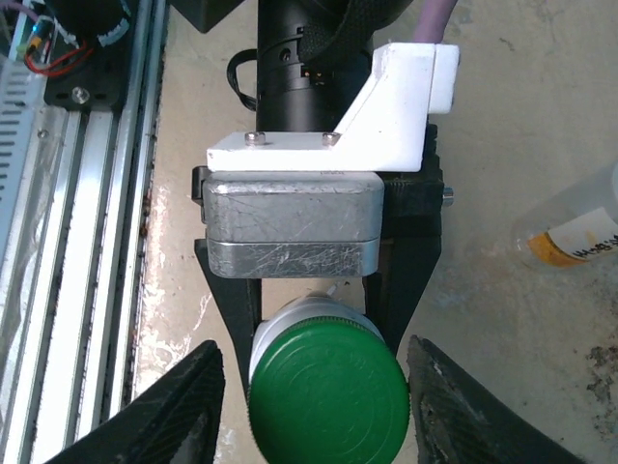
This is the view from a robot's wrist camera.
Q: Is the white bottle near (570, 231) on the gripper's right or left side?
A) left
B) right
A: B
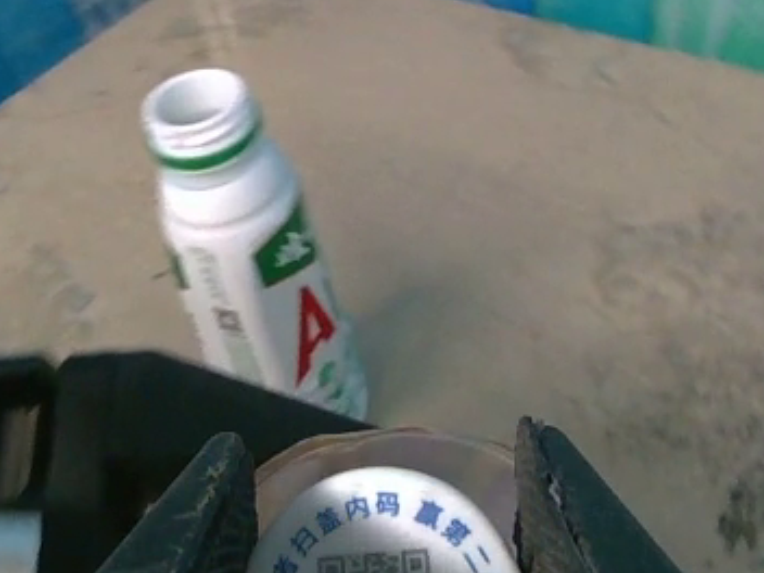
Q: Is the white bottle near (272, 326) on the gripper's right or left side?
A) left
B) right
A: A
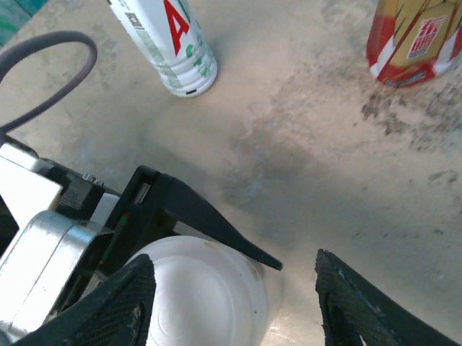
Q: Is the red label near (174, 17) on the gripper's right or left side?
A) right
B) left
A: B
